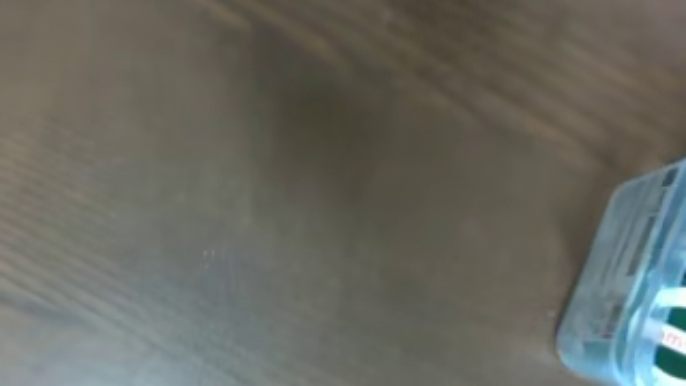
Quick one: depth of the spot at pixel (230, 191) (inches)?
14.7 inches from the camera.
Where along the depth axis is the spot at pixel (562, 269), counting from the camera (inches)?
Maybe 15.6 inches.
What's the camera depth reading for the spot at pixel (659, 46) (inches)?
Around 16.7 inches.
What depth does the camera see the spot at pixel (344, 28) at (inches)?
Approximately 15.6 inches.
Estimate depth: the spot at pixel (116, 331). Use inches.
Maybe 13.9 inches.
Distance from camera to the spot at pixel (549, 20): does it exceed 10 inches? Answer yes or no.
Yes
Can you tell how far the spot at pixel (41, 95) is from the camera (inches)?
Maybe 14.3 inches.
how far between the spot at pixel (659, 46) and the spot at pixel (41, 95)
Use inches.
Approximately 13.7 inches.
